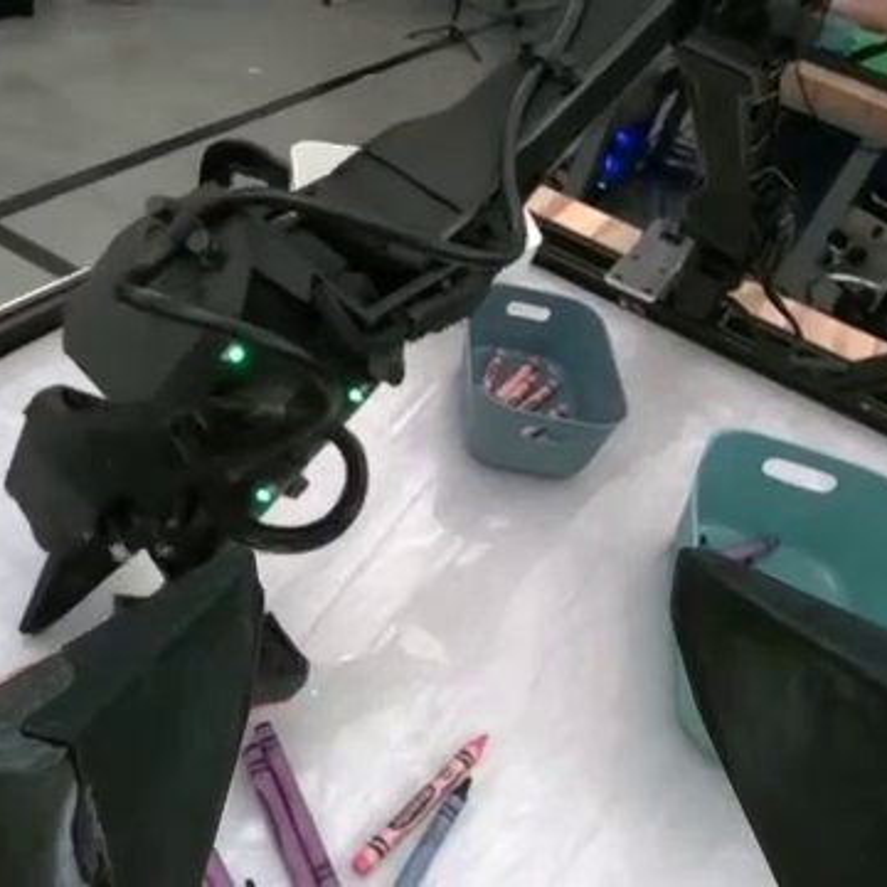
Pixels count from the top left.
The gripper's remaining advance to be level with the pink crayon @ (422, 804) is 8 inches.
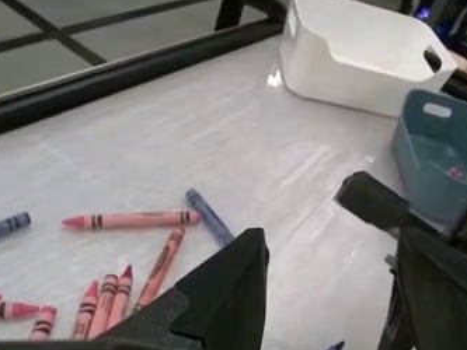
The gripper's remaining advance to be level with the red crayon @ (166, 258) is 7 inches.
